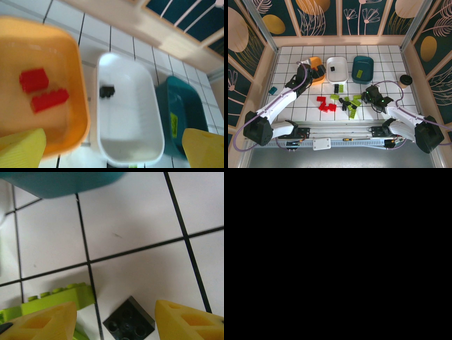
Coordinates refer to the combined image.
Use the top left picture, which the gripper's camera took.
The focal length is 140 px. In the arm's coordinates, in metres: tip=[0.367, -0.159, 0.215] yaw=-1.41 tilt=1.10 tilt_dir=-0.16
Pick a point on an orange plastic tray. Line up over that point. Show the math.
Orange plastic tray: at (82, 105)
Where the gripper would land: (62, 152)
Offset right in the picture ≈ 0.025 m
Offset up in the picture ≈ 0.079 m
Picture right, in the arm's axes = (cos(yaw), sin(yaw)) = (cos(-1.41), sin(-1.41)) = (0.160, -0.987)
Picture up, in the arm's axes = (-sin(yaw), cos(yaw)) = (0.987, 0.160)
Move = offset right × picture right + offset up × picture up = 0.025 × (0.160, -0.987) + 0.079 × (0.987, 0.160) = (0.082, -0.012) m
Target = tip + move = (0.367, -0.159) + (0.082, -0.012) = (0.449, -0.171) m
Distance to move = √(0.082² + (-0.012)²) = 0.083 m
Lined up before the move (within 0.02 m)? 0.083 ≥ 0.02, so no
